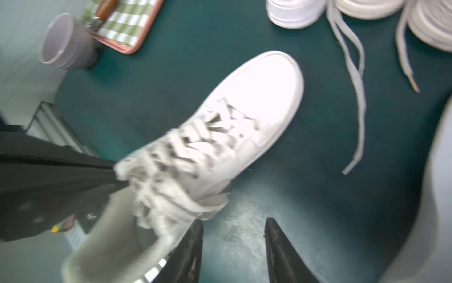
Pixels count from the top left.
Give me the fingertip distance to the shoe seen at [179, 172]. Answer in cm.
6.3

